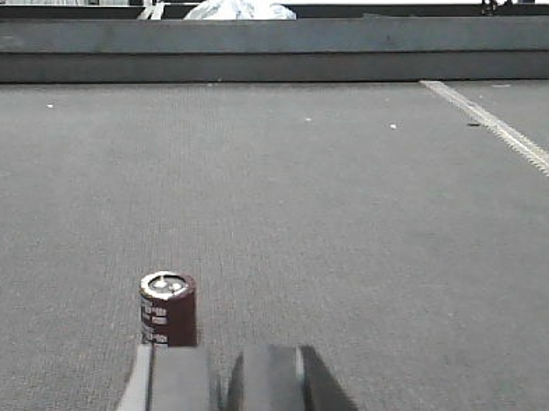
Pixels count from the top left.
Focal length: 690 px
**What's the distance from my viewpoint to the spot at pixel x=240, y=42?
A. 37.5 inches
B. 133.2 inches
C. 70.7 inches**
A.

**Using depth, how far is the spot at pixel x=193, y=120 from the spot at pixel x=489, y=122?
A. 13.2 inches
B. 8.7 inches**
A.

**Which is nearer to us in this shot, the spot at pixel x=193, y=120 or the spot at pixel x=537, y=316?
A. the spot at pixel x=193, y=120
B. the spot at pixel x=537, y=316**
B.

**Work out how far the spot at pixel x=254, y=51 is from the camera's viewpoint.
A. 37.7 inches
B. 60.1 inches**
A.

